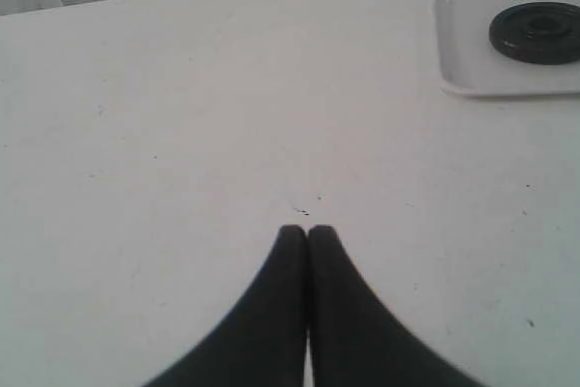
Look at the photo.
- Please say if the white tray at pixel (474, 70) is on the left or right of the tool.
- Right
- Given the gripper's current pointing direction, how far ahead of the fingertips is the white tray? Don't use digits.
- Thirty-two centimetres
